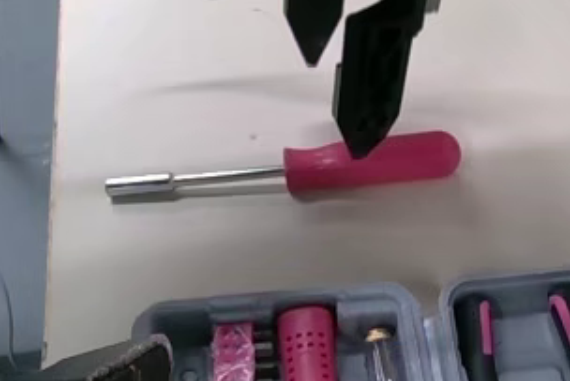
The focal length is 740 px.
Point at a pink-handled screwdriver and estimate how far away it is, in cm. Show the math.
Pixel: (404, 156)
Edges: (110, 195), (460, 151)
Size in pixels = √((460 − 110)² + (195 − 151)²) = 353 px
True size ≈ 17.5 cm
Depth = focal length × true size ÷ size in pixels = 740 × 17.5 ÷ 353 = 36.7 cm
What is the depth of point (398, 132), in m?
0.384
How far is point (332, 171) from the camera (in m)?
0.356
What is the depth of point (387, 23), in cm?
28.1
